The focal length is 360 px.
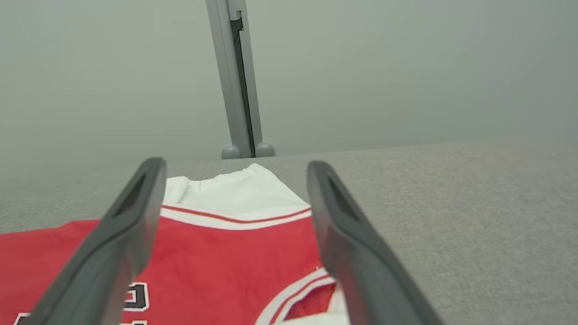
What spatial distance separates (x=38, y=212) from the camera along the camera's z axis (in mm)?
353

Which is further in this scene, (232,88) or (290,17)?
(232,88)

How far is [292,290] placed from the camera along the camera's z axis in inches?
9.27

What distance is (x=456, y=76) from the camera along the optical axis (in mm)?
657

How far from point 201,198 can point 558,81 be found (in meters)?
0.651

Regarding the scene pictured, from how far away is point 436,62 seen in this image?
0.646 meters

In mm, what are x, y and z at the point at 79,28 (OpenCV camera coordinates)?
(-389, -251, 612)

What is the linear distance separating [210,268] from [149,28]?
1.687 ft

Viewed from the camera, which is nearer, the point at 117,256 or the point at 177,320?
the point at 117,256

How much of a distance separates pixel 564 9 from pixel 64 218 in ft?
2.526

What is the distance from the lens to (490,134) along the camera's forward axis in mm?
711

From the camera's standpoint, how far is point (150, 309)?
0.233m

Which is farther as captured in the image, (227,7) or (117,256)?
(227,7)

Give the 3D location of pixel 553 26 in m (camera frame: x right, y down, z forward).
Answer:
(0.423, -0.220, 0.615)

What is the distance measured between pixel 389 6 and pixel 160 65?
0.413m

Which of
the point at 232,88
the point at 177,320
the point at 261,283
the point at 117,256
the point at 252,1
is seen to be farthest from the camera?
the point at 232,88

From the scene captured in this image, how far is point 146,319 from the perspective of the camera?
0.742ft

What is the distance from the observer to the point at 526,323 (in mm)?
222

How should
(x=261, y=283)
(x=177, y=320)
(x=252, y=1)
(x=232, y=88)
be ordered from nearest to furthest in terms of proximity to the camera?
(x=177, y=320) < (x=261, y=283) < (x=252, y=1) < (x=232, y=88)

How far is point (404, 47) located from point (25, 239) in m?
0.610

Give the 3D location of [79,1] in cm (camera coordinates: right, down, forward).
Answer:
(-37.5, -29.1, 58.9)

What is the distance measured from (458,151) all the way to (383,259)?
1.243ft

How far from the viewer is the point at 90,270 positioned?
2.53 inches
